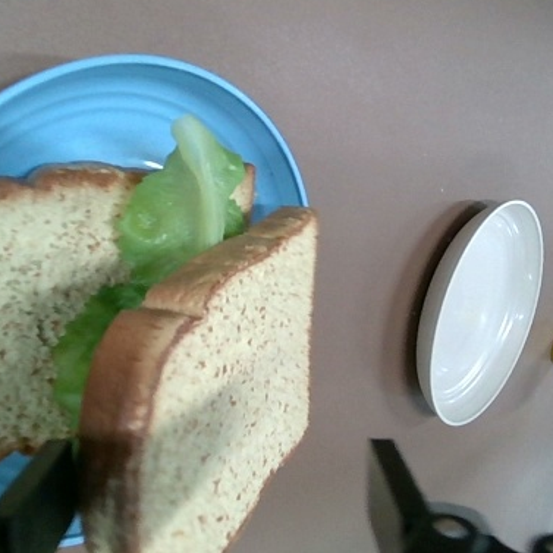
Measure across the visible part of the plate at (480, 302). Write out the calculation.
True size ≈ 19.4 cm
Edge pixels: (446, 423), (509, 201)
Size in the image = √((509 - 446)² + (423 - 201)²) = 231 px
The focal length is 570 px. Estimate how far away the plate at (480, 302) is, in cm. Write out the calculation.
Distance from the camera = focal length × true size / size in the image = 570 × 19.4 / 231 = 47.9 cm
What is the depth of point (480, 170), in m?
0.47
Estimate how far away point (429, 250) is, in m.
0.44
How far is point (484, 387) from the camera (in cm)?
53.2
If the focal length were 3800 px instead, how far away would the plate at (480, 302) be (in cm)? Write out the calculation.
Distance from the camera = focal length × true size / size in the image = 3800 × 19.4 / 231 = 319.1 cm
